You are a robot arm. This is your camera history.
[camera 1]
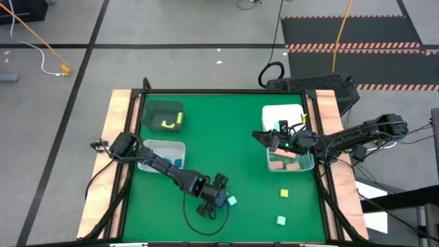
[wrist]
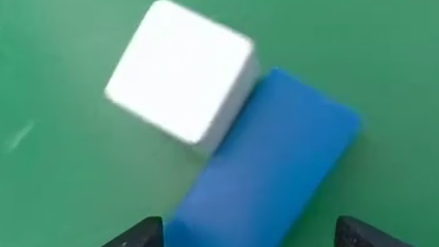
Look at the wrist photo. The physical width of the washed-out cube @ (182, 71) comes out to 34mm.
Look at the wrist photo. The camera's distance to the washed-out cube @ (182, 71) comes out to 101mm.
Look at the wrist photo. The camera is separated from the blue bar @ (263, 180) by 112mm.
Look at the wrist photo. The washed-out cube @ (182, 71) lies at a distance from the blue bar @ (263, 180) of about 37mm.
